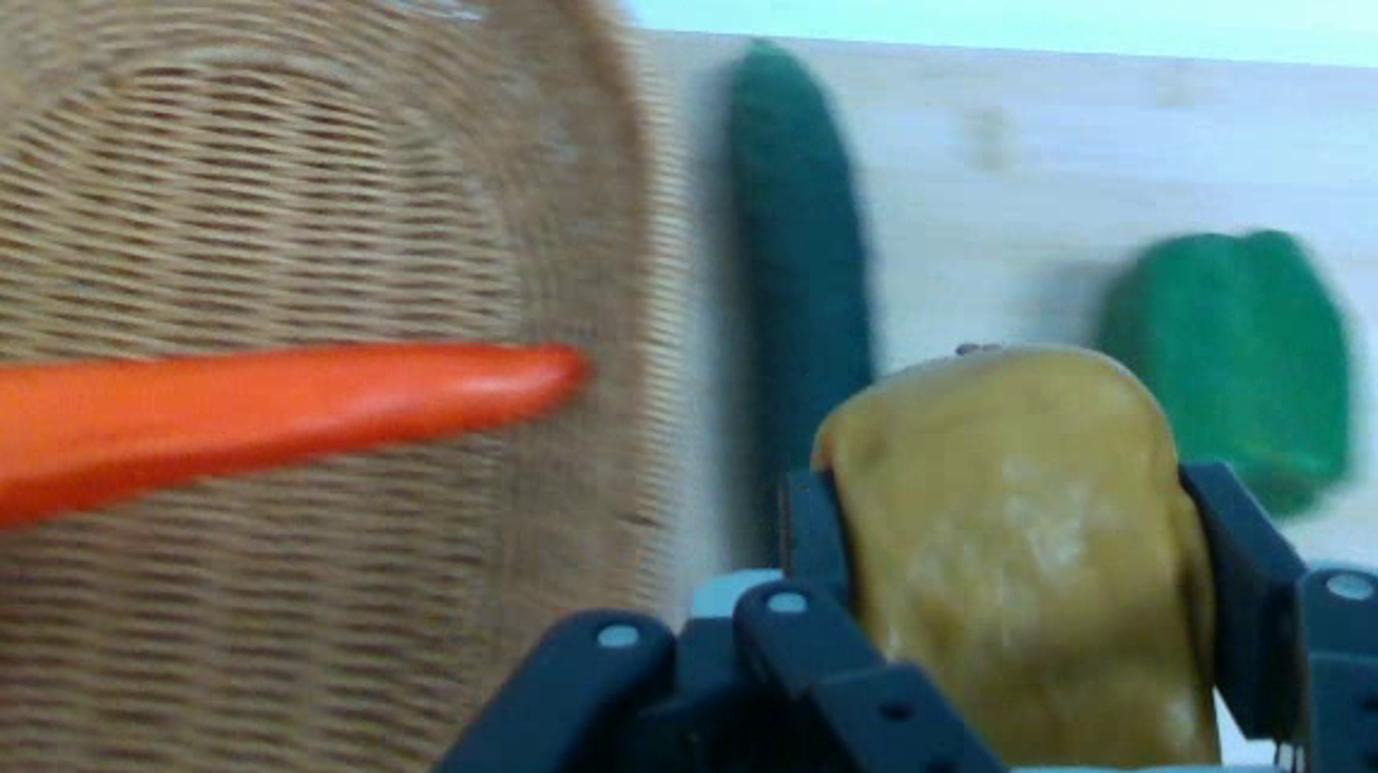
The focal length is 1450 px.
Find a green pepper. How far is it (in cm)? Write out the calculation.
Pixel: (1229, 355)
Edges: (1156, 243), (1343, 476)
Size in pixels = sqrt((1343 - 1156)^2 + (476 - 243)^2) = 299 px
Real size ≈ 8.0 cm
Depth = focal length * real size / size in pixels = 1450 * 8.0 / 299 = 38.8 cm
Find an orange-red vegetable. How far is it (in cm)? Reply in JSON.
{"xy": [266, 422], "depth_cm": 36.8}
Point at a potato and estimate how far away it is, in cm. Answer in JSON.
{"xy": [1034, 559], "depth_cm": 16.4}
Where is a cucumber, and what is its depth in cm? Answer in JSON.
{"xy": [801, 258], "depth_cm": 40.7}
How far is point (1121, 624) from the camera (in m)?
0.162
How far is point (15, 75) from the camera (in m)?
0.419
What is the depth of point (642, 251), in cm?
36.7
